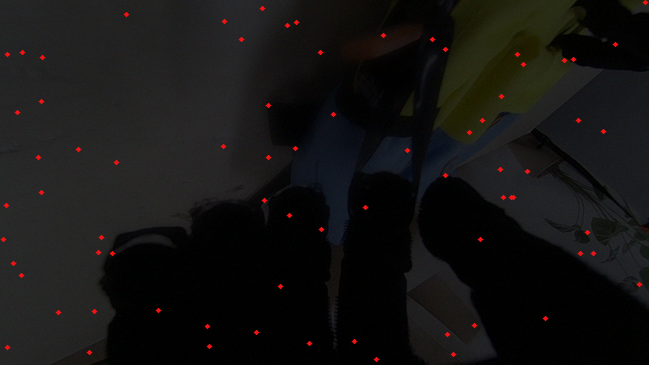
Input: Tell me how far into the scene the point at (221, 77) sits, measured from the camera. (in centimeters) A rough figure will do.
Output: roughly 14 cm
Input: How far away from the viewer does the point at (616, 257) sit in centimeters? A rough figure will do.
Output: roughly 74 cm
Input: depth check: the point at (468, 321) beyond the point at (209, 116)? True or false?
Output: true
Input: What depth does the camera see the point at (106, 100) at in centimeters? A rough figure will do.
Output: roughly 12 cm
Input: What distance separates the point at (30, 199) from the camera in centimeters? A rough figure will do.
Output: roughly 14 cm
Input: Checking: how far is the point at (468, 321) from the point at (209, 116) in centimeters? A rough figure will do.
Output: roughly 58 cm
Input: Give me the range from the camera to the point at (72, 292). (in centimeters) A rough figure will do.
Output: roughly 23 cm
